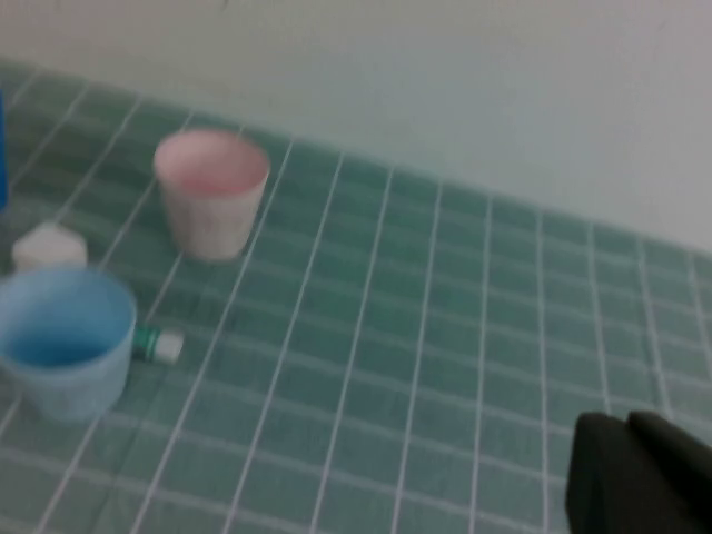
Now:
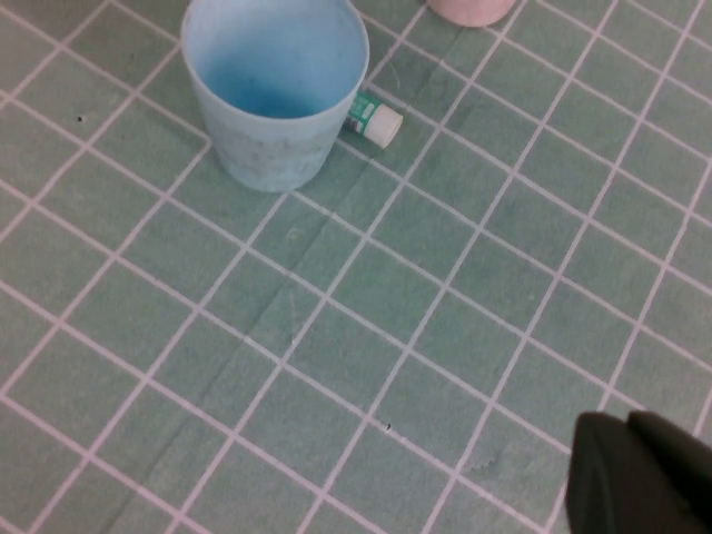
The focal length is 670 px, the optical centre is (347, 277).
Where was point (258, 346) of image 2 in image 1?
out of view
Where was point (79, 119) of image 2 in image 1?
out of view
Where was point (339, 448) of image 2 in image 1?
out of view
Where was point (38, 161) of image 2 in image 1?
out of view
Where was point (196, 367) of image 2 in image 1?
out of view
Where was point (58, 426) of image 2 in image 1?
out of view
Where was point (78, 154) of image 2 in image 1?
out of view
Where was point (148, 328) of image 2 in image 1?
out of view
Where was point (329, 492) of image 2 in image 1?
out of view
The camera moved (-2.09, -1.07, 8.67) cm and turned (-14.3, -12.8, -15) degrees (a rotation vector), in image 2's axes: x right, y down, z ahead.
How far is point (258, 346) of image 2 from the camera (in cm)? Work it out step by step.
Same point in image 1: out of view, so can't triangulate
Depth by eye ≈ 34.1 cm
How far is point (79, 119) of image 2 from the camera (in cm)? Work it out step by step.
Same point in image 1: out of view, so can't triangulate
Depth by eye ≈ 36.6 cm
